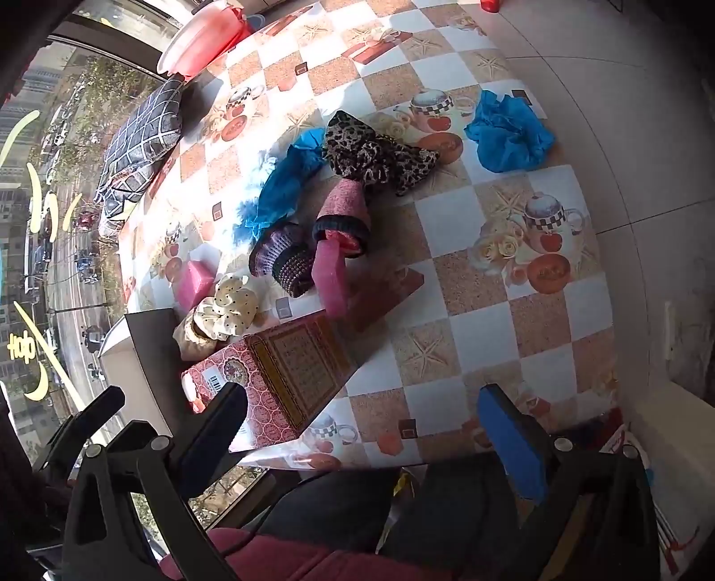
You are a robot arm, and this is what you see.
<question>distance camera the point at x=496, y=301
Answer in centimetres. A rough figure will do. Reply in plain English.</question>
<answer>Close to 26 centimeters.</answer>
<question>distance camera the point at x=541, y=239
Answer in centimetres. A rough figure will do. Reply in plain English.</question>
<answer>Close to 24 centimeters.</answer>
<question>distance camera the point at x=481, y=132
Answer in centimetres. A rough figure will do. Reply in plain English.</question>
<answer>Close to 20 centimeters.</answer>
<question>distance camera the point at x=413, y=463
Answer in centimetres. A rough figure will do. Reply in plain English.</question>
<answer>Close to 30 centimeters.</answer>
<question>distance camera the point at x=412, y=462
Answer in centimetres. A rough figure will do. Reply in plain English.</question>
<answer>Close to 30 centimeters.</answer>
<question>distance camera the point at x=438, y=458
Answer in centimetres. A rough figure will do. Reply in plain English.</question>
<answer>Close to 29 centimeters.</answer>
